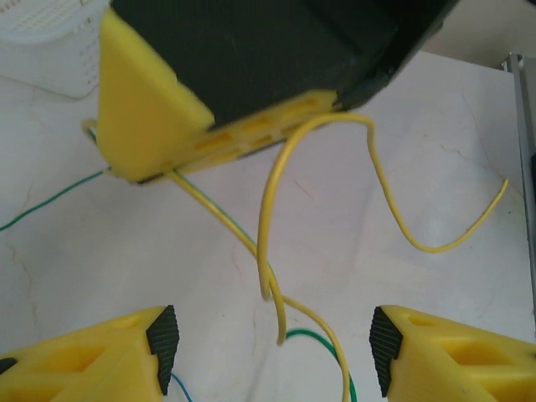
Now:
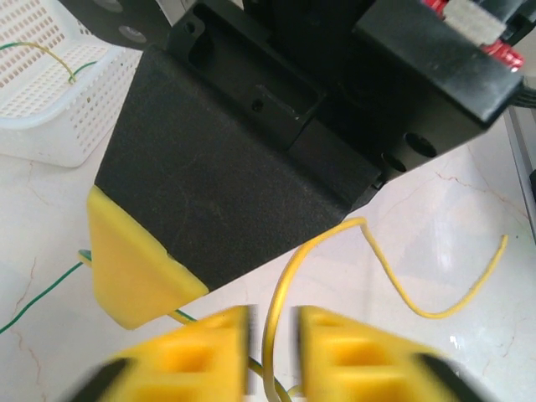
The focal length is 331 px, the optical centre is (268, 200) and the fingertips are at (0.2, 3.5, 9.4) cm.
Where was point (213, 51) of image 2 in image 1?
out of view
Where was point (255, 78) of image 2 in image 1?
out of view
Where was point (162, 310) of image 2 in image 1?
[165, 148]
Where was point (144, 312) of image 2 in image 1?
[148, 155]
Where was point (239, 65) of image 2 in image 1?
out of view
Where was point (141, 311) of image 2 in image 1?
[145, 154]
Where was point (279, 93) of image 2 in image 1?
out of view
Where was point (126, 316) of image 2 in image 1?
[130, 163]
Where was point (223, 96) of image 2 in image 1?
out of view
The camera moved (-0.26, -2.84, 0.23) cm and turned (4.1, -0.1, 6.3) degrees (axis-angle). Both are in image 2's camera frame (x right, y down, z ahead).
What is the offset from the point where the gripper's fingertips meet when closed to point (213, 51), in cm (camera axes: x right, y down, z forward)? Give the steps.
In image 1: out of view, so can't triangulate
Depth by eye: about 7.6 cm
Right of the camera = (x - centre x) * depth / focal length = (213 - 268) * 7.6 / 331 = -1.3 cm
Down from the camera = (y - centre y) * depth / focal length = (51 - 200) * 7.6 / 331 = -3.4 cm
Offset = (right, down, depth) - fingertips = (-1.3, -3.4, 7.6) - (0.2, 3.5, 9.4) = (-1.5, -6.9, -1.8) cm
Is that point where the fingertips would close? no
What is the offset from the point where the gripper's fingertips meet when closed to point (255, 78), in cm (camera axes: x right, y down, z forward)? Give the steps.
In image 1: out of view, so can't triangulate
Depth by eye: about 7.5 cm
Right of the camera = (x - centre x) * depth / focal length = (255 - 268) * 7.5 / 331 = -0.3 cm
Down from the camera = (y - centre y) * depth / focal length = (78 - 200) * 7.5 / 331 = -2.8 cm
Offset = (right, down, depth) - fingertips = (-0.3, -2.8, 7.5) - (0.2, 3.5, 9.4) = (-0.5, -6.3, -1.9) cm
Is that point where the fingertips would close? no
